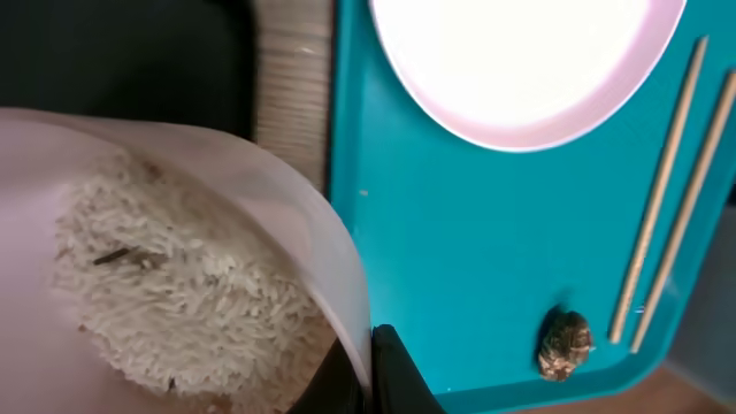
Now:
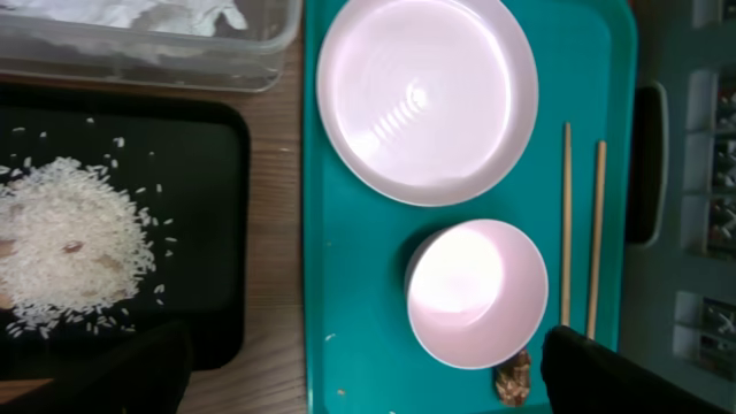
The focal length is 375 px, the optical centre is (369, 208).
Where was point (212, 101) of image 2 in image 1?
out of view
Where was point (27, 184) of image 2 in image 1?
out of view
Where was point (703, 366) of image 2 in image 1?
out of view
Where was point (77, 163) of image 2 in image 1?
out of view
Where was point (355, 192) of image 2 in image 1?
[406, 122]
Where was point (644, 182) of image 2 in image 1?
out of view
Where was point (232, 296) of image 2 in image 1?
hidden
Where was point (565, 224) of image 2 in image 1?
[660, 179]
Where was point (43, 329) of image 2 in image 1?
out of view
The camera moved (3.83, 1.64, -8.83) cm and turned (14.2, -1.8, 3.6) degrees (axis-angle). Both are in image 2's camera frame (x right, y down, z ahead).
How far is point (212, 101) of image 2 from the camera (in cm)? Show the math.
Same point in image 1: out of view, so can't triangulate
Estimated depth ≈ 28.0 cm
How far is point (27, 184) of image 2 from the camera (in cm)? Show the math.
Same point in image 1: out of view, so can't triangulate
Estimated depth ≈ 25.6 cm
